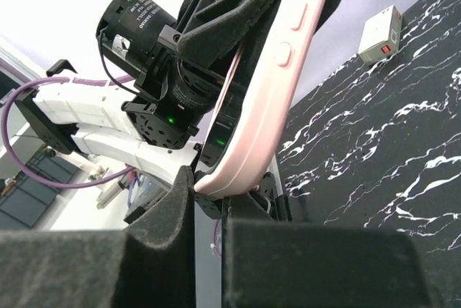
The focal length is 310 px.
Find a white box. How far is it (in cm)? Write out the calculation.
Pixel: (380, 39)
Edge pixels: (358, 50), (401, 24)
Apparent span = sqrt((401 - 358)^2 + (50 - 24)^2) = 50 px
Actual span ≈ 8.9 cm
Distance from the camera = focal length * actual span / apparent span = 310 * 8.9 / 50 = 55.2 cm
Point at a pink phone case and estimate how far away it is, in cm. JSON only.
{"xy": [237, 173], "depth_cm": 9.8}
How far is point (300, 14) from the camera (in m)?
0.087
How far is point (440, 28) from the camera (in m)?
0.466
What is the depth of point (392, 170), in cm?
36.0
